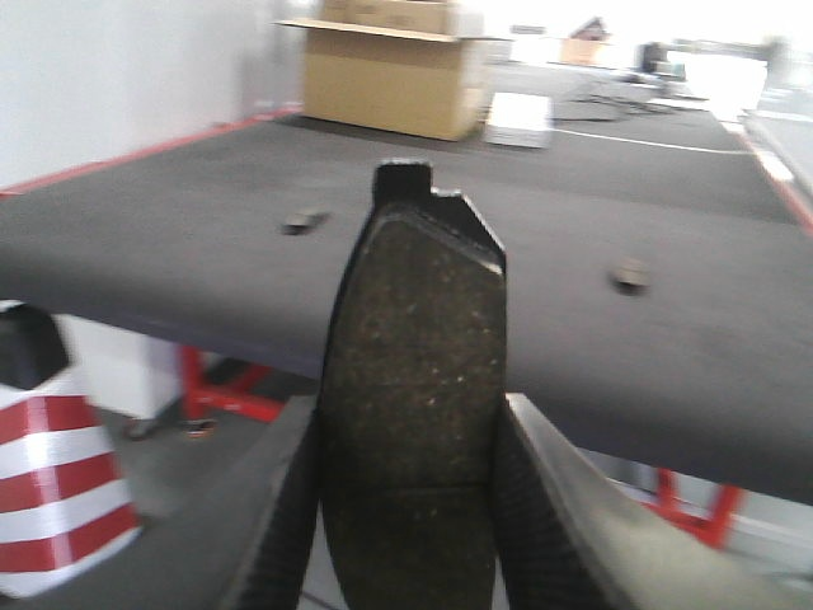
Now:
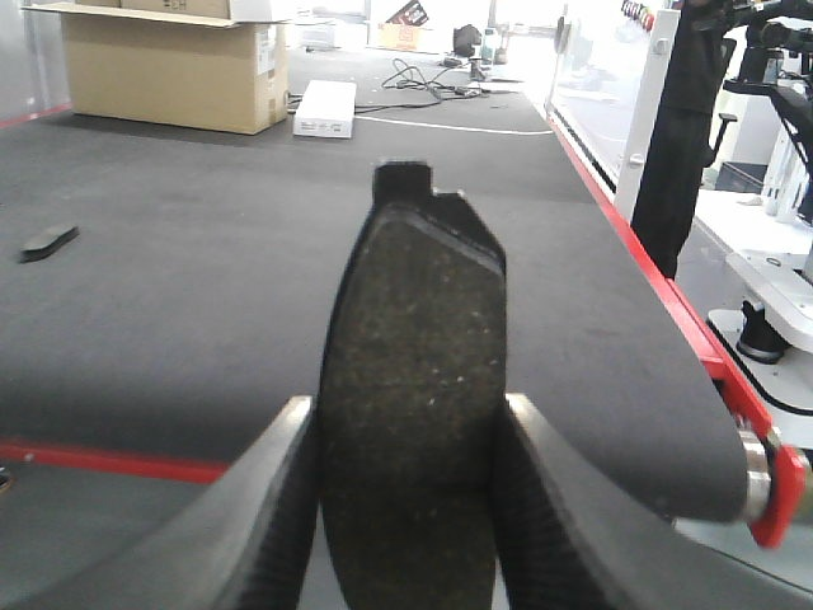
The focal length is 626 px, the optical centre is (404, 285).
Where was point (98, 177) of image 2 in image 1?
[331, 170]
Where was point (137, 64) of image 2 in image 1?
[359, 74]
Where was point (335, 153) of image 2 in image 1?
[529, 161]
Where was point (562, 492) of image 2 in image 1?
on the gripper
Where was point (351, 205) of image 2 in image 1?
[551, 209]
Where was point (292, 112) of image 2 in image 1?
[482, 121]
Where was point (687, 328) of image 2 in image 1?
out of view
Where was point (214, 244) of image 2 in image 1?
hidden
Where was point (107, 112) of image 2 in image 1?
[328, 115]
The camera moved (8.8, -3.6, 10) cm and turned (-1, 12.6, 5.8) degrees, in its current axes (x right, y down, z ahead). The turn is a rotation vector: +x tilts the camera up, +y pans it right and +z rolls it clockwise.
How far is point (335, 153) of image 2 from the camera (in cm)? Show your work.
Match in image 1: (529, 161)
Lens distortion: small
With the camera's turn undone = (529, 161) rotated by (1, -12.6, -5.8) degrees = (377, 147)
Parallax in x = 377 − 335 = 42 px
Pixels from centre = 377 − 404 = -27 px
Depth = (focal length × move right − pixels from centre × move ahead) / parallax = (626 × 8.8 − (-27) × 10) / 42 = (5508.8 − (-270)) / 42 = 5778.8 / 42 = 137.6 cm
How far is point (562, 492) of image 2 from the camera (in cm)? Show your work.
Match in image 1: it moves with the camera, so can't triangulate
Depth ≈ 8.7 cm
